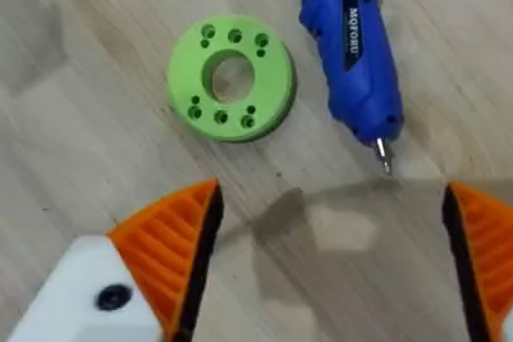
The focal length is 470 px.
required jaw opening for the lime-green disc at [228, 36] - 9 cm
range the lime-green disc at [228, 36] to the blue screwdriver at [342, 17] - 8 cm
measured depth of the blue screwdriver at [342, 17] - 30 cm
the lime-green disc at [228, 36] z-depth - 33 cm
